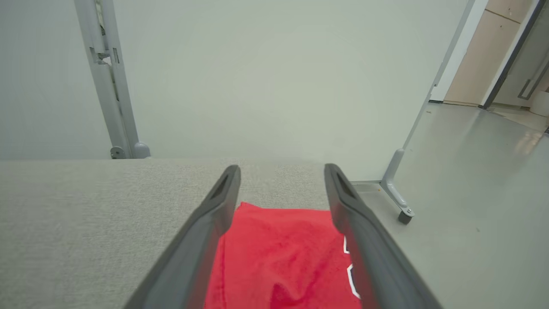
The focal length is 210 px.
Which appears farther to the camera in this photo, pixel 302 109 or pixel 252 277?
pixel 302 109

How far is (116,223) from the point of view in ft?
0.77

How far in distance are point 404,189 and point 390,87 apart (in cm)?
50.1

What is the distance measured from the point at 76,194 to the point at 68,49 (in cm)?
42.5

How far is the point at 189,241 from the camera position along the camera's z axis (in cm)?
6.7

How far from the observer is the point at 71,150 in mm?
583

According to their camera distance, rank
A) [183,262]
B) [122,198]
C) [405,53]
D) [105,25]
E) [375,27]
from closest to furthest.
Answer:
[183,262]
[122,198]
[105,25]
[375,27]
[405,53]

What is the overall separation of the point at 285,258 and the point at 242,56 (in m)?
0.53

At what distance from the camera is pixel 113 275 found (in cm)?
18.7

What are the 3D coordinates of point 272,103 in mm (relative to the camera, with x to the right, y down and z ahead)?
(-1, -160, 656)

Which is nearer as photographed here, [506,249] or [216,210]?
[216,210]

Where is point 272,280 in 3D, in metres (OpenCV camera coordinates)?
(0.000, 0.101, 0.169)

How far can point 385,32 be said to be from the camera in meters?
0.62

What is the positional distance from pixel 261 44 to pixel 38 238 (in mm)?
565

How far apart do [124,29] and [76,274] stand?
1.754 feet

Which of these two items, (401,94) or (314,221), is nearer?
(314,221)

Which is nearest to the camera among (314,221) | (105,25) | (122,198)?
(314,221)

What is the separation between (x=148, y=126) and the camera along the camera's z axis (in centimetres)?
61.4

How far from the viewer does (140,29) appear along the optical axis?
49.2 cm

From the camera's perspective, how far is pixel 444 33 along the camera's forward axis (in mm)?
654

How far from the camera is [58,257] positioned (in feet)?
0.62

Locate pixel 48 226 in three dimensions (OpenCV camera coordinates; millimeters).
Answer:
(-243, 77, 217)

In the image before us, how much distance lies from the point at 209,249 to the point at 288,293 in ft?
0.44
